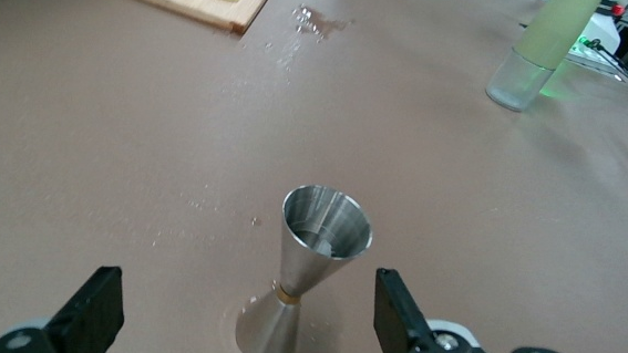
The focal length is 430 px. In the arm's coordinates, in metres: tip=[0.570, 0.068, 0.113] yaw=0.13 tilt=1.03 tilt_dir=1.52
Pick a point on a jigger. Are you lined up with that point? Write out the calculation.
Jigger: at (326, 226)
Going straight down, the gripper lands: below the image
Error right in the image: about 0.048 m
Error up in the image: about 0.057 m
Image right, in the arm's axes = (cos(yaw), sin(yaw)) = (cos(0.13), sin(0.13)) = (0.992, 0.130)
Image up, in the arm's axes = (-sin(yaw), cos(yaw)) = (-0.130, 0.992)
Move = error right * image right + error up * image up = 0.048 * (0.992, 0.130) + 0.057 * (-0.130, 0.992) = (0.040, 0.063) m
Target = tip + move = (0.570, 0.068) + (0.040, 0.063) = (0.610, 0.131) m
Length of the move = sqrt(0.040^2 + 0.063^2) = 0.075 m
Lined up (within 0.02 m)? 0.075 >= 0.02, so no
